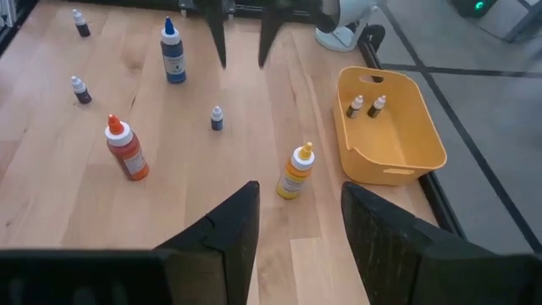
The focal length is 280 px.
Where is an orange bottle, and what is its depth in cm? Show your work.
Location: (123, 142)
Endpoints: (113, 153), (138, 140)
Span in pixels = sqrt((138 - 113)**2 + (153 - 140)**2) = 28 px
Real span ~ 3.3 cm
Distance from the camera = focal length * real span / span in pixels = 280 * 3.3 / 28 = 33.0 cm
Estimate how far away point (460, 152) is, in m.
1.695
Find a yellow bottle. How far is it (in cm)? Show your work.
Location: (296, 174)
Endpoints: (286, 163), (308, 176)
Span in pixels = sqrt((308 - 286)**2 + (176 - 163)**2) = 26 px
Real span ~ 3.3 cm
Distance from the camera = focal length * real span / span in pixels = 280 * 3.3 / 26 = 35.5 cm
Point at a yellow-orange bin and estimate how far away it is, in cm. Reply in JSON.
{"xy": [392, 151], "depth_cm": 49.1}
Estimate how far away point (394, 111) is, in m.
0.518
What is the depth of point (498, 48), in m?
2.538
